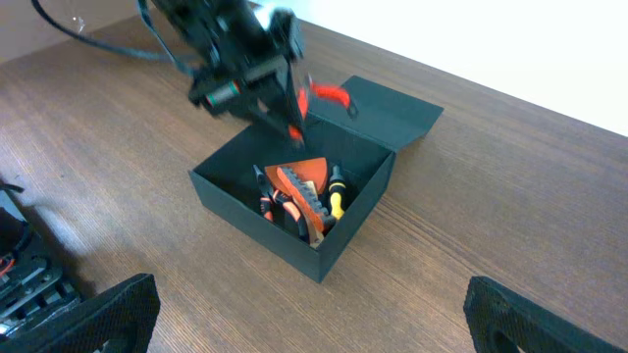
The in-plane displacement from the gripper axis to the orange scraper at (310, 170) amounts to 0.4 cm left and 12.8 cm down.
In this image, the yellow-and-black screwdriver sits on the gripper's right.
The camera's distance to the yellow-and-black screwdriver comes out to 46.7 cm.
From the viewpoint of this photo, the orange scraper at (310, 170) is 49.7 cm away.
